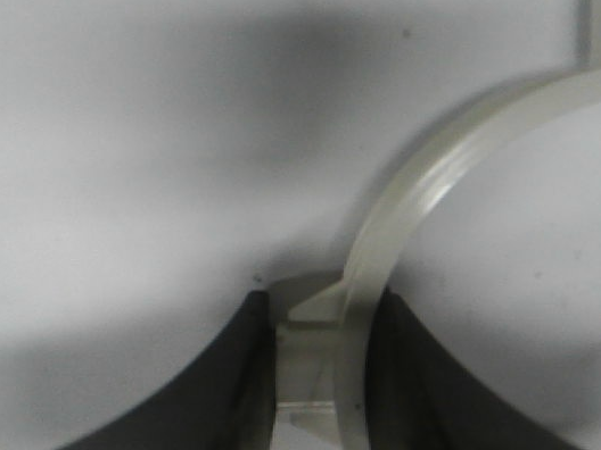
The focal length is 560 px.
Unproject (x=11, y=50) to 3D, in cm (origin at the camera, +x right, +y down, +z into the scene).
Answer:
(-5.5, -3.3, 10.9)

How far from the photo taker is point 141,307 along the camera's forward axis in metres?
0.121

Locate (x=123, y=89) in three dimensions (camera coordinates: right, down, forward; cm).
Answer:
(-3.5, -2.7, 11.2)

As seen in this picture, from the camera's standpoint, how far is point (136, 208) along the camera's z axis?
4.59 inches

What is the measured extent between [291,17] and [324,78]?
0.014m

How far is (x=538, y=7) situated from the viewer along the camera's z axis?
11.3cm

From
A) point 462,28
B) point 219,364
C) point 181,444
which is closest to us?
point 181,444

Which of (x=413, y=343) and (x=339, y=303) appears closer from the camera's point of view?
(x=413, y=343)

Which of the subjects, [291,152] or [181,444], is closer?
[181,444]

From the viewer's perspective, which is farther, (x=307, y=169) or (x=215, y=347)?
(x=307, y=169)

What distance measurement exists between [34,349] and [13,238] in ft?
0.079

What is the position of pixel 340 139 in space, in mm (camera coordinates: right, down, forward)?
(8, -18, 116)

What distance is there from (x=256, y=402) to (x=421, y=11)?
3.20 inches

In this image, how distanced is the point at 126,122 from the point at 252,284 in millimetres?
42

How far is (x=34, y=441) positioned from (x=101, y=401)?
0.65 inches

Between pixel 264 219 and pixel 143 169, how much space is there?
0.026 m

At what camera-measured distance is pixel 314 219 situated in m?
0.120

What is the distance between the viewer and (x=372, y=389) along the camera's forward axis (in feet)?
0.378

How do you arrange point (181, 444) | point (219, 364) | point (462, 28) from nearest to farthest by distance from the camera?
point (181, 444) → point (219, 364) → point (462, 28)

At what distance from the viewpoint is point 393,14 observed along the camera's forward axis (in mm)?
111

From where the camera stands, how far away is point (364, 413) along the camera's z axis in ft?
0.400

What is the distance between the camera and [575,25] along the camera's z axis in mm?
115

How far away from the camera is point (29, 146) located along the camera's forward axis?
4.43 inches
